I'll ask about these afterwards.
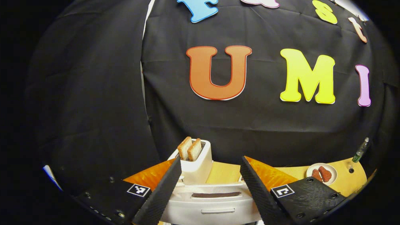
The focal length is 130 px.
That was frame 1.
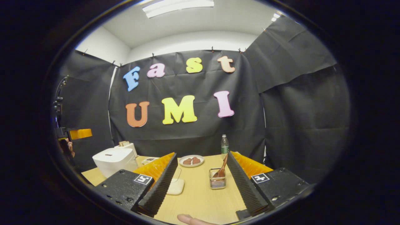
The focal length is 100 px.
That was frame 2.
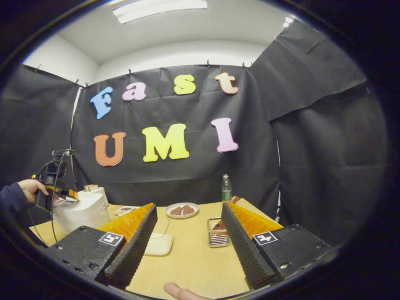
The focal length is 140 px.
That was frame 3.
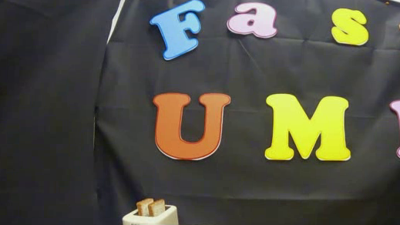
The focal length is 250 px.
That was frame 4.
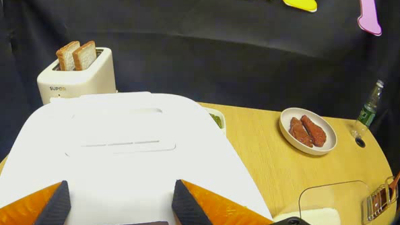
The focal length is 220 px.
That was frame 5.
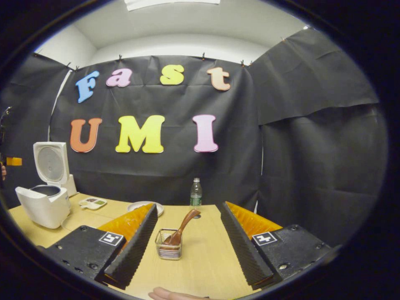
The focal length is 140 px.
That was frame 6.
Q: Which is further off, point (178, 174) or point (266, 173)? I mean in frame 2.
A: point (178, 174)
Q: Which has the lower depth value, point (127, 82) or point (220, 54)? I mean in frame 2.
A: point (127, 82)
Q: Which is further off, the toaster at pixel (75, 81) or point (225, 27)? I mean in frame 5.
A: point (225, 27)
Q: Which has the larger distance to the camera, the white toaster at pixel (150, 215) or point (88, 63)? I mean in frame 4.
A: point (88, 63)
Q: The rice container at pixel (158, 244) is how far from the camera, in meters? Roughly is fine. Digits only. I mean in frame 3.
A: 0.36
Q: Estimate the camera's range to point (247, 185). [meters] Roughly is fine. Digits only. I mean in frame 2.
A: 0.06
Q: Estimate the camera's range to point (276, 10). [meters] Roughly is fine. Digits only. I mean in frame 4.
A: 1.00
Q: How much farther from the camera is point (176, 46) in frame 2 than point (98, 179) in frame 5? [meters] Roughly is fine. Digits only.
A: 1.00
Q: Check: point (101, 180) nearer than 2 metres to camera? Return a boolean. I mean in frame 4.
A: True
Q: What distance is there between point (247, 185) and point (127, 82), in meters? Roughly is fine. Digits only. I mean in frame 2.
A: 1.41
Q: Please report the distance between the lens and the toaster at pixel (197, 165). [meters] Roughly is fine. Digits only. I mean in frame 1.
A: 0.38
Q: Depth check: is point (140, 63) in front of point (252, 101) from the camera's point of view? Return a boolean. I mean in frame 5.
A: True
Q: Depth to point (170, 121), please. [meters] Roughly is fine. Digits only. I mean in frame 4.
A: 0.98
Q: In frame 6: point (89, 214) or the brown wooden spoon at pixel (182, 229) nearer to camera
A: brown wooden spoon at pixel (182, 229)
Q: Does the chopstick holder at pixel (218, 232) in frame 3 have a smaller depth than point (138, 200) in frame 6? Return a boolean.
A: True
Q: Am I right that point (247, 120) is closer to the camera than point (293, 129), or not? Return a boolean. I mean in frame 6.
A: False
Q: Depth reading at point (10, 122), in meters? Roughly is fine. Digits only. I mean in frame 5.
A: 0.55
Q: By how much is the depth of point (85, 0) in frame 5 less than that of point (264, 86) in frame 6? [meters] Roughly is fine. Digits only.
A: 0.46
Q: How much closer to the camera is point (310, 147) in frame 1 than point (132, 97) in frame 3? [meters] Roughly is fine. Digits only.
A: 0.56
